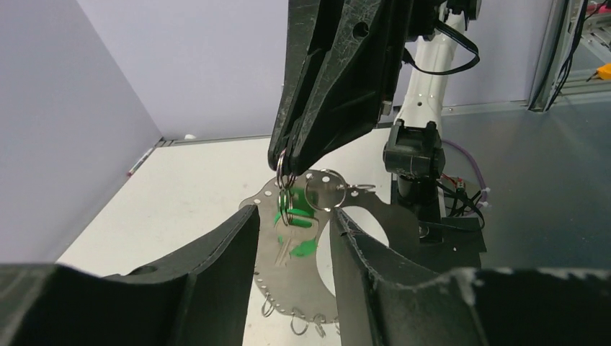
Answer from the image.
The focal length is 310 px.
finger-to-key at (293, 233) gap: 21 millimeters
